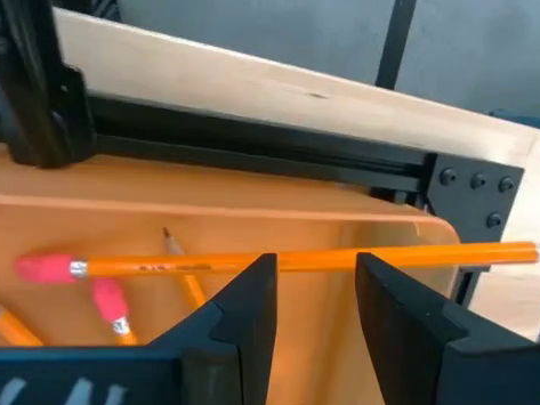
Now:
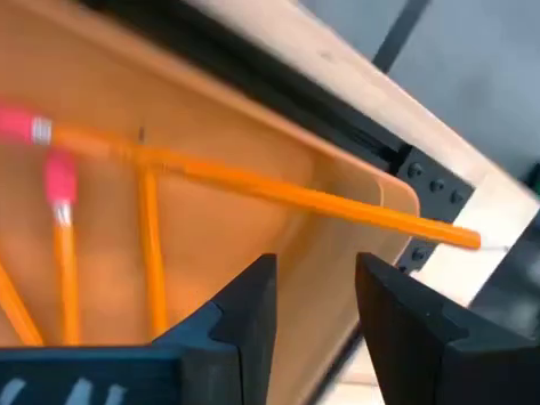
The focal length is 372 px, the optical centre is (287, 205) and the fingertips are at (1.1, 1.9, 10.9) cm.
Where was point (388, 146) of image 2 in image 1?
[411, 163]
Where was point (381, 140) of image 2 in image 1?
[402, 160]
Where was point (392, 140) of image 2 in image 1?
[413, 156]
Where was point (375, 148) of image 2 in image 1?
[397, 168]
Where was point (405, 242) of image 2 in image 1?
[453, 272]
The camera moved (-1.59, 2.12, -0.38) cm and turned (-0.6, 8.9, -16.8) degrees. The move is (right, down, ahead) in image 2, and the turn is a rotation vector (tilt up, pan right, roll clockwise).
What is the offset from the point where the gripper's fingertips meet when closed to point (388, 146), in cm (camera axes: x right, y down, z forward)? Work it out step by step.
Match in image 1: (411, 163)
Lens distortion: small
With the camera's turn undone = (411, 163) rotated by (0.6, -8.9, 16.8) degrees = (357, 189)
Shift in y = 189 - 146 = 43 px
Pixels from centre = 189 - 205 = -16 px
Depth = (focal length * move down - pixels from centre * move ahead) / shift = (372 * 2.12 - (-16) * (-0.38)) / 43 = (788.64 - 6.08) / 43 = 782.56 / 43 = 18.2 cm
Right of the camera = (x - centre x) * depth / focal length = (388 - 287) * 18.2 / 372 = 4.9 cm
Down from the camera = (y - centre y) * depth / focal length = (146 - 205) * 18.2 / 372 = -2.9 cm
Offset = (right, down, depth) - fingertips = (4.9, -2.9, 18.2) - (1.1, 1.9, 10.9) = (3.8, -4.8, 7.3) cm
If I closed now, would that point be between the fingertips? no
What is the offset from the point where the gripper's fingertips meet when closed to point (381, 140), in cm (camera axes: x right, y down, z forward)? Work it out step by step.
Match in image 1: (402, 160)
Lens distortion: small
With the camera's turn undone = (402, 160) rotated by (0.6, -8.9, 16.8) degrees = (350, 184)
Shift in y = 184 - 140 = 44 px
Pixels from centre = 184 - 205 = -21 px
Depth = (focal length * move down - pixels from centre * move ahead) / shift = (372 * 2.12 - (-21) * (-0.38)) / 44 = (788.64 - 7.98) / 44 = 780.66 / 44 = 17.7 cm
Right of the camera = (x - centre x) * depth / focal length = (381 - 287) * 17.7 / 372 = 4.5 cm
Down from the camera = (y - centre y) * depth / focal length = (140 - 205) * 17.7 / 372 = -3.1 cm
Offset = (right, down, depth) - fingertips = (4.5, -3.1, 17.7) - (1.1, 1.9, 10.9) = (3.4, -5.0, 6.8) cm
If I closed now, would that point be between the fingertips? no
